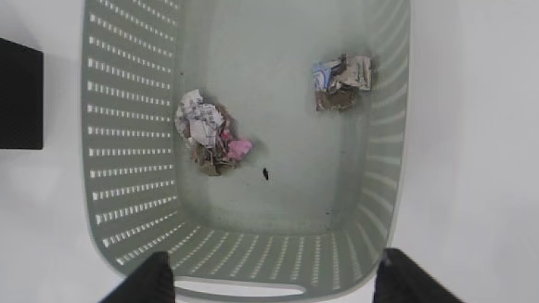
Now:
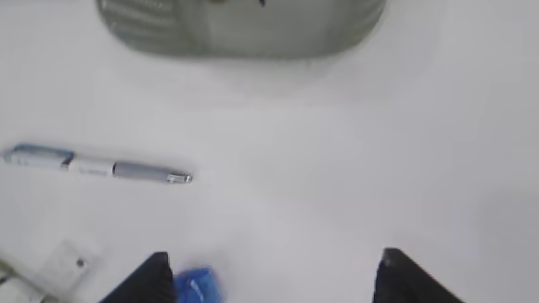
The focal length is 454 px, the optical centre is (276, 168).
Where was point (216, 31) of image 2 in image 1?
[219, 204]
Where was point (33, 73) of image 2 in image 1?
[34, 241]
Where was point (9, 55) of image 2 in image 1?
[11, 221]
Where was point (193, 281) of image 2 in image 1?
out of view
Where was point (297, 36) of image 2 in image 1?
[303, 211]
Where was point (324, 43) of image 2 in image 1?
[332, 218]
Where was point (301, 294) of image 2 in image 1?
out of view
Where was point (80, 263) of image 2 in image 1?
out of view
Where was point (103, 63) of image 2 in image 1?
hidden
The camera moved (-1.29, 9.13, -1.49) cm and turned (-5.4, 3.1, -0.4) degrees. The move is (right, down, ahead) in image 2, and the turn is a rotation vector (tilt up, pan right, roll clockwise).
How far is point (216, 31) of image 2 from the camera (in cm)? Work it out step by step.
In image 1: (219, 204)
Lens distortion: small
Corrected for the turn = (219, 204) rotated by (5.4, -3.1, 0.4) degrees = (194, 161)
Parallax in y = 161 - 31 = 130 px
Pixels from centre = 161 - 168 = -7 px
Depth = (focal length × move down - pixels from centre × move ahead) / parallax = (454 × 9.13 - (-7) × (-1.49)) / 130 = (4145.02 - 10.43) / 130 = 4134.59 / 130 = 31.8 cm
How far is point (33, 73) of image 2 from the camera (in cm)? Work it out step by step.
In image 1: (34, 241)
Lens distortion: small
Corrected for the turn = (34, 241) rotated by (5.4, -3.1, 0.4) degrees = (4, 197)
Parallax in y = 197 - 73 = 124 px
Pixels from centre = 197 - 168 = 29 px
Depth = (focal length × move down - pixels from centre × move ahead) / parallax = (454 × 9.13 - 29 × (-1.49)) / 124 = (4145.02 - (-43.21)) / 124 = 4188.23 / 124 = 33.8 cm
